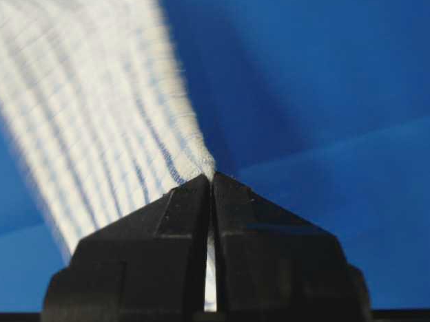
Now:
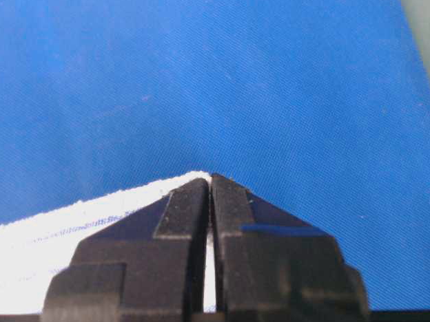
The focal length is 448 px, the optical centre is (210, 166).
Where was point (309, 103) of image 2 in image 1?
out of view
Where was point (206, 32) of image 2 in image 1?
out of view
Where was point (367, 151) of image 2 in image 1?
out of view
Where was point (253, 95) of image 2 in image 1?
out of view
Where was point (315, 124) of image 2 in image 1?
out of view
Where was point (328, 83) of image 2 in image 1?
out of view
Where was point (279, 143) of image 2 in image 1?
out of view
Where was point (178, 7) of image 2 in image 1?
out of view
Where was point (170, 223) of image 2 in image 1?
on the gripper
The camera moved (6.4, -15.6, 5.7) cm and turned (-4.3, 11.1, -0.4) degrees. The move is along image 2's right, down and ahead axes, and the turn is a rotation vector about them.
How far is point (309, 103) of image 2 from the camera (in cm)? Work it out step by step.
Same point in image 1: out of view, so can't triangulate
Estimated depth ≈ 26.0 cm
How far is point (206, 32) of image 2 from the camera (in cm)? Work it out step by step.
Same point in image 1: out of view, so can't triangulate
Estimated depth ≈ 26.2 cm
